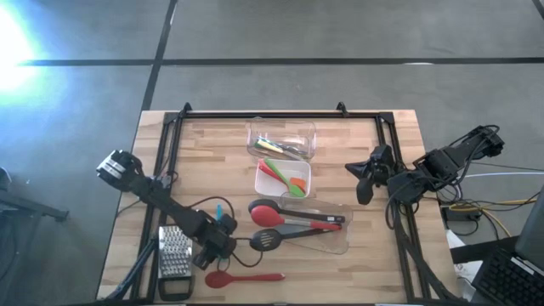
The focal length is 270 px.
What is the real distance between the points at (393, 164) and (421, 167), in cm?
7.3
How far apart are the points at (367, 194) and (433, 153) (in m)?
0.174
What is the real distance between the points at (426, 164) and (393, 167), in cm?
7.4
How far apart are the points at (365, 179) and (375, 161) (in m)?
0.054
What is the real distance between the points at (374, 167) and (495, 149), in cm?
34.3
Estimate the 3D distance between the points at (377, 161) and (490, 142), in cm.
28.9
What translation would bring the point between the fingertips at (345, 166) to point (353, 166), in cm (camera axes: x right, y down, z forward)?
1.5, -0.1, -2.3
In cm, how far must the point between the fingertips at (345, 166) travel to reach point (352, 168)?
3.1
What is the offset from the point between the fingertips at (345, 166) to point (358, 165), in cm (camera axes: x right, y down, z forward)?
2.8, -0.4, -2.6
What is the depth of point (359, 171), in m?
0.721
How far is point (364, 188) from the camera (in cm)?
65.2
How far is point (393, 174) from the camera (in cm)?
66.1
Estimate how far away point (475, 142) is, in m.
0.653
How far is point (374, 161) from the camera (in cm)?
65.0
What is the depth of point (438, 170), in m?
0.607
